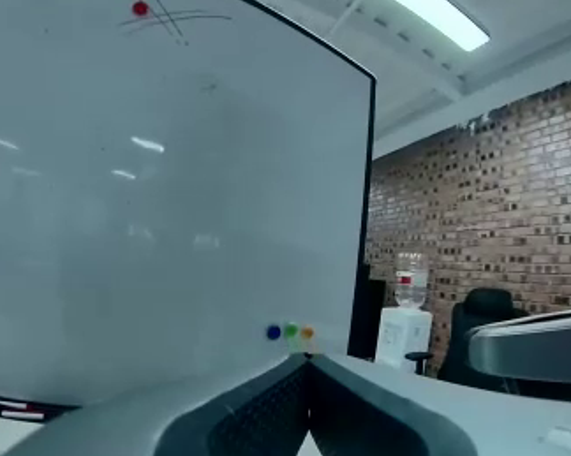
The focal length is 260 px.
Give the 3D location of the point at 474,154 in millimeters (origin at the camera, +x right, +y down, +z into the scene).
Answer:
(1527, -610, 1816)

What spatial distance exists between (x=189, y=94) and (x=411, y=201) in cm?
244.9

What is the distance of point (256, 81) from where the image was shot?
1.736 ft

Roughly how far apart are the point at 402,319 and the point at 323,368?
6.636 ft

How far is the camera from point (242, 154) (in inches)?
20.13

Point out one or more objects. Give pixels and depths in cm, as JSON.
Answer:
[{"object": "red magnet", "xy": [141, 6], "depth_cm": 40.1}]

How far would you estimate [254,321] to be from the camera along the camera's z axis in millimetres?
511

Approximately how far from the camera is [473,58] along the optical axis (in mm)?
1717

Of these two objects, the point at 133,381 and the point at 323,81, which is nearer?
the point at 133,381

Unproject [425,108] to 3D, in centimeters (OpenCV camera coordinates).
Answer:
(143.9, -126.0, 241.2)

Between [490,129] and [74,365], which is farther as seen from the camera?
[490,129]

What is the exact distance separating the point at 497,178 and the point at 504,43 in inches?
43.50

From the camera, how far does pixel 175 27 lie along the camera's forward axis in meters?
0.438

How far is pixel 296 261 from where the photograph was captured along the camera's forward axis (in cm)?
56.7

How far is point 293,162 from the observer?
1.876 feet

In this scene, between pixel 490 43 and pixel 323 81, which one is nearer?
pixel 323 81

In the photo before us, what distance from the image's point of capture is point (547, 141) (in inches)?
49.58

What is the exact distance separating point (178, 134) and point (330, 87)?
0.410 m
